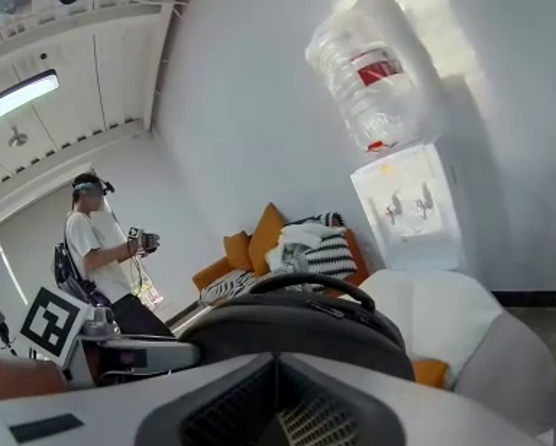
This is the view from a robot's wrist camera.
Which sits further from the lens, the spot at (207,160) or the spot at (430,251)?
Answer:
The spot at (207,160).
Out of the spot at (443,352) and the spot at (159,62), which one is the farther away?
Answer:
The spot at (159,62).
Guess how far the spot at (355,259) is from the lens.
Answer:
About 3.8 ft.
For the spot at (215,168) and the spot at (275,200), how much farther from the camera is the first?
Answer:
About 1.5 ft.
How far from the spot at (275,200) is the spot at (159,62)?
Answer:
About 6.4 ft.
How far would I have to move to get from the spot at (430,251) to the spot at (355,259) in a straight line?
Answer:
About 1.8 ft.
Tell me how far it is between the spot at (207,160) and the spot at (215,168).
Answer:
About 0.5 ft.
